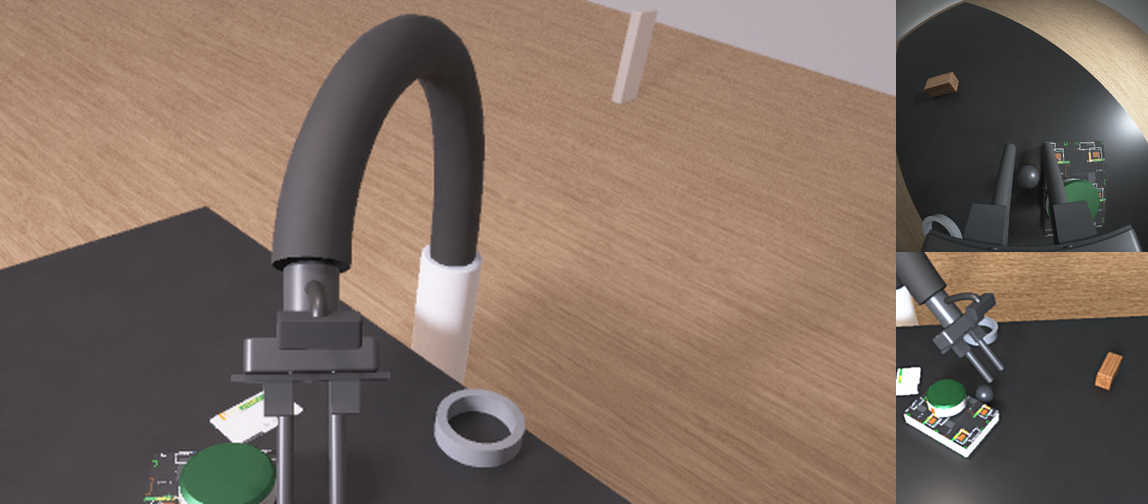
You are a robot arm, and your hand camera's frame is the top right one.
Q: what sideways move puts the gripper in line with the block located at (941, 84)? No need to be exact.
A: 21 cm left.
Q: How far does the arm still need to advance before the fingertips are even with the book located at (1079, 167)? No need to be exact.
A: 4 cm.
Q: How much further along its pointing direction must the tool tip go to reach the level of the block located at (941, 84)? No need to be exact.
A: 16 cm.
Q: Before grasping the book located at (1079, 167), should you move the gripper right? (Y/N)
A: Y.
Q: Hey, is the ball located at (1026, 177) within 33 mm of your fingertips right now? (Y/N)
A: N.
